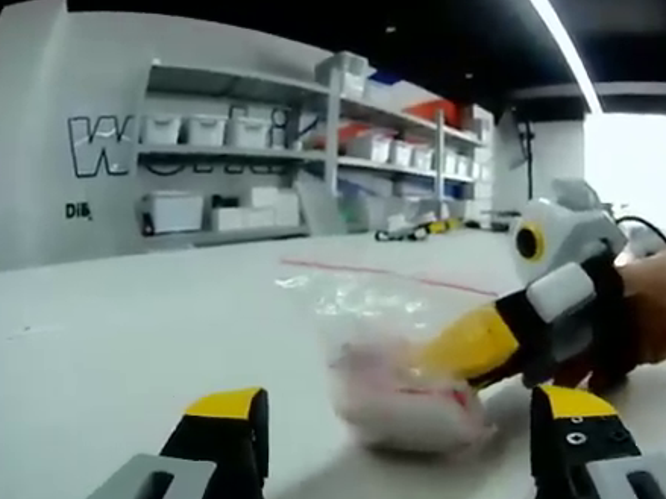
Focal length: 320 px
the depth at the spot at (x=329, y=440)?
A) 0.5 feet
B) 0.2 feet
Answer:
A
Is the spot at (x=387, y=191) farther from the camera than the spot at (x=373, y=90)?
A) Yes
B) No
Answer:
A
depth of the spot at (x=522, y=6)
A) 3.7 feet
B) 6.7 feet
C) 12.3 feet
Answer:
B
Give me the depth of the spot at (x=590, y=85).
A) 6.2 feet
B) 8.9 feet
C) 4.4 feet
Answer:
B
